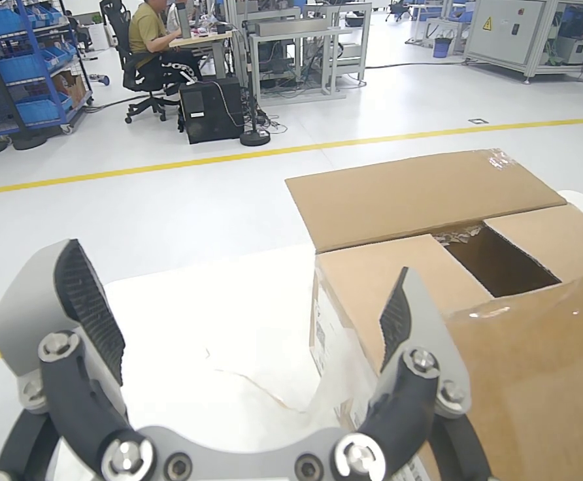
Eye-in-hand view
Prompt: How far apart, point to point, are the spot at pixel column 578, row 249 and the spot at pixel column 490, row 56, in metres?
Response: 4.95 m

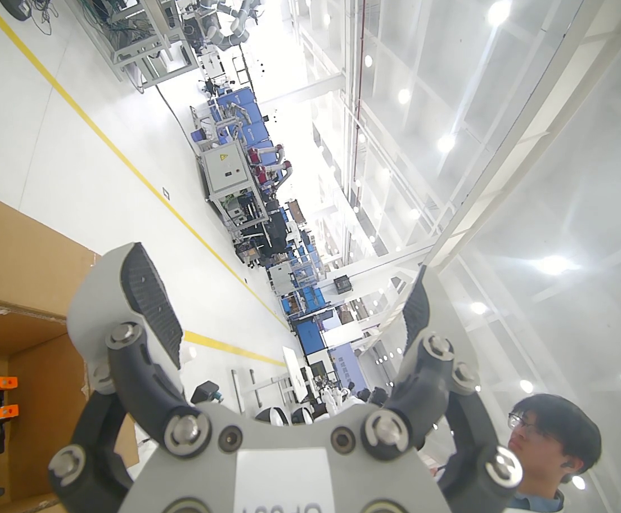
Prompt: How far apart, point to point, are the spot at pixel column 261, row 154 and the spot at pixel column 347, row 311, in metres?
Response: 6.48 m

